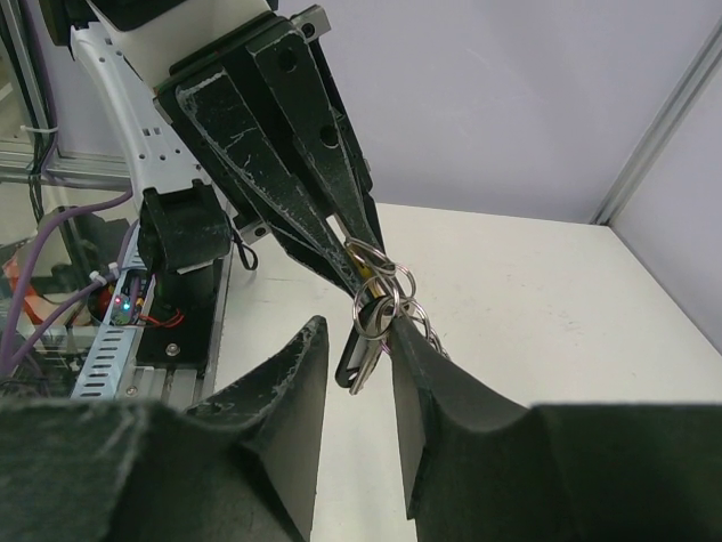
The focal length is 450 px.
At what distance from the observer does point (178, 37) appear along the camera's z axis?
0.555 ft

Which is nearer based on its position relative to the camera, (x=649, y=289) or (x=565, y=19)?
(x=565, y=19)

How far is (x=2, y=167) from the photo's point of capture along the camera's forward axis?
65.5cm

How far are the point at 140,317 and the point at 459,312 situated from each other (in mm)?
390

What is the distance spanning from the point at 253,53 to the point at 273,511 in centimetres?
15.4

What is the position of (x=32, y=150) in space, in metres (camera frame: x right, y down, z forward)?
(-0.495, -0.182, 0.667)

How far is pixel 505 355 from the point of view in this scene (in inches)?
21.80

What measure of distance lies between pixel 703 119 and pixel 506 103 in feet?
1.049

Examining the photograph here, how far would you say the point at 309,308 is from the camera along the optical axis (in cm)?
55.2

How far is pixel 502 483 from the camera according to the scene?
0.144ft

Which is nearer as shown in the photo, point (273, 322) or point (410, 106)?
point (273, 322)

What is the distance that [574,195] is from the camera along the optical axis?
0.876m

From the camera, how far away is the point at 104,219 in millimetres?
738

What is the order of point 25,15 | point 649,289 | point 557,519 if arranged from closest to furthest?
point 557,519
point 25,15
point 649,289

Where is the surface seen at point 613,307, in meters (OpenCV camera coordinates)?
(0.386, 0.056, 0.671)

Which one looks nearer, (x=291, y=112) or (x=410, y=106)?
(x=291, y=112)

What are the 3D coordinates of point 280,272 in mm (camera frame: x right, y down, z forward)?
(-108, 2, 592)

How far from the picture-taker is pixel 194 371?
1.504ft

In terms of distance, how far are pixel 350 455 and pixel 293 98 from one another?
34.5 centimetres

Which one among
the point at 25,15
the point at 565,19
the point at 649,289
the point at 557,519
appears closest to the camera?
the point at 557,519

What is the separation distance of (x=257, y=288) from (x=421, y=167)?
1.293 feet

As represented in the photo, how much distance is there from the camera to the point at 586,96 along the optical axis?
739 millimetres

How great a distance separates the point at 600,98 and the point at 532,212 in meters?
0.238
